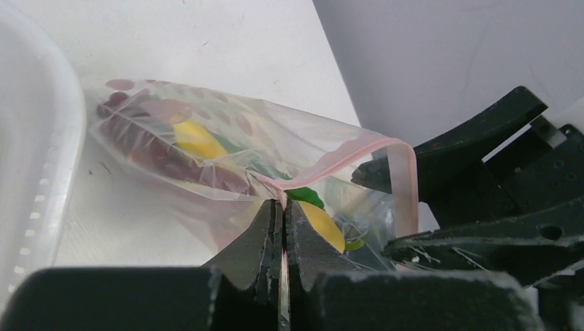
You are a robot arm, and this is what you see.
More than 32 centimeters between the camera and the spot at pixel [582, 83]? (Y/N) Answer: Y.
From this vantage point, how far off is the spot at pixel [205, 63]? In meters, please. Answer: 0.499 meters.
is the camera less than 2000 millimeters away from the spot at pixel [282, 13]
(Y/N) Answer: Y.
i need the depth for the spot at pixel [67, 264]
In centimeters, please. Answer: 35.4 centimeters.
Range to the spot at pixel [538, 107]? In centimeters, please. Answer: 21.1 centimeters.
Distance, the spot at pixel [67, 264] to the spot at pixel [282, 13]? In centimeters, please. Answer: 50.9 centimeters.
